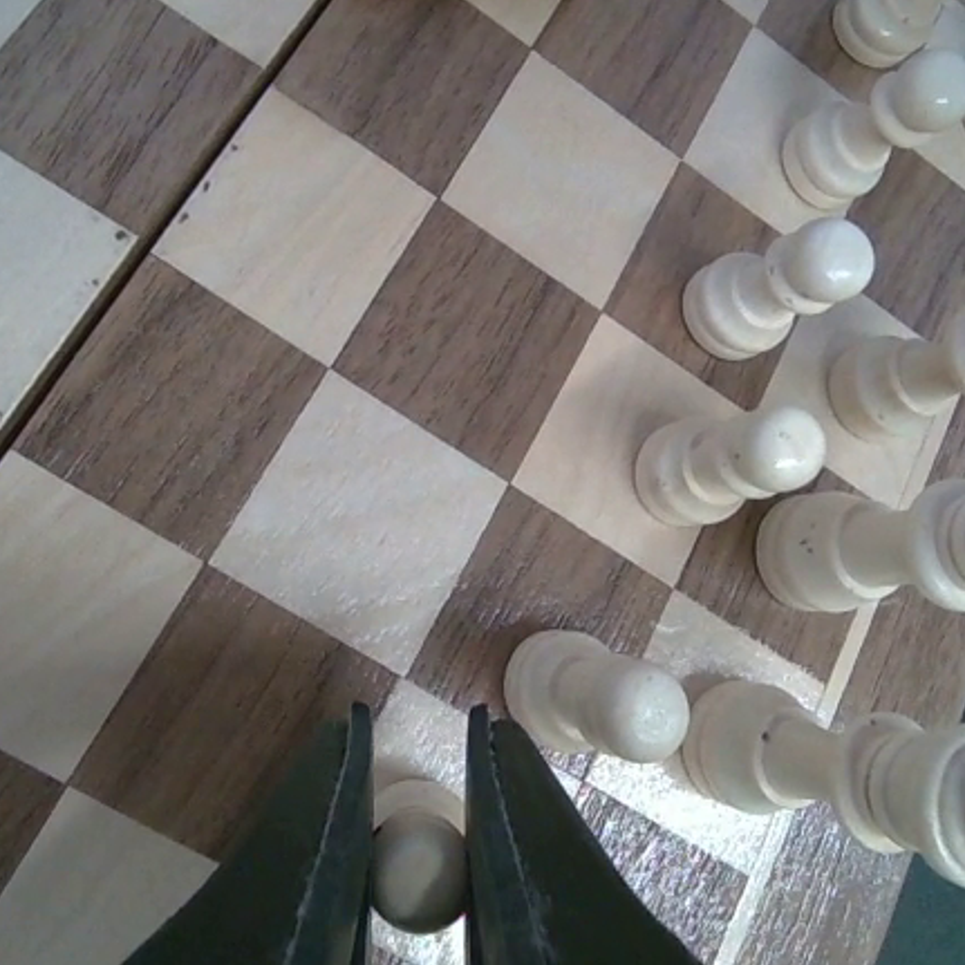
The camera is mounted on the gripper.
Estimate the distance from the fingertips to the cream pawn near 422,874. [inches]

0.5 in.

